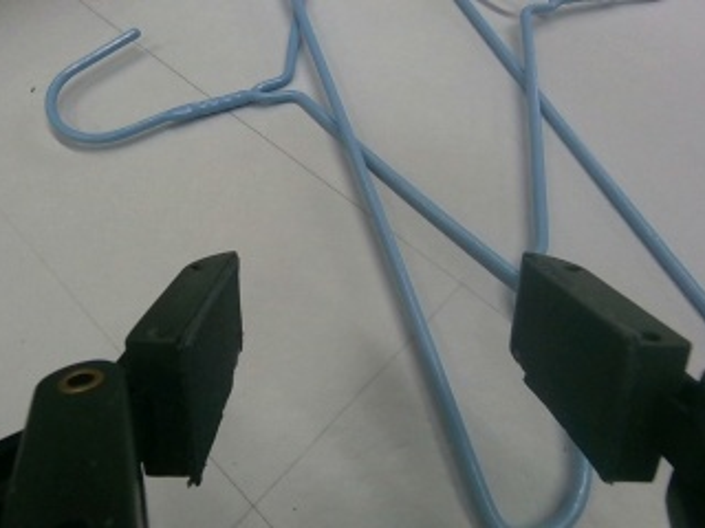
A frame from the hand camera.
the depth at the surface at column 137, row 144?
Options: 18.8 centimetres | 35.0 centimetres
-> 18.8 centimetres
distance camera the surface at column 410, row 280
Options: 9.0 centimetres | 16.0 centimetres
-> 16.0 centimetres
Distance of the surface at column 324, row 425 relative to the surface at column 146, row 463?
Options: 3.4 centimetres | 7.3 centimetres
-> 7.3 centimetres
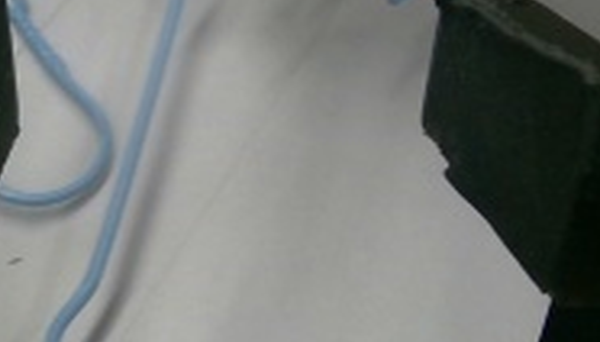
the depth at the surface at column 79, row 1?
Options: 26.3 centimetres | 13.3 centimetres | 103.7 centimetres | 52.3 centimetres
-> 26.3 centimetres
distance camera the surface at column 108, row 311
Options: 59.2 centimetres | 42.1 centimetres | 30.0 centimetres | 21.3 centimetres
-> 21.3 centimetres
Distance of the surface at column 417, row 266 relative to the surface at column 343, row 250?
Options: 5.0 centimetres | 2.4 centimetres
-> 2.4 centimetres
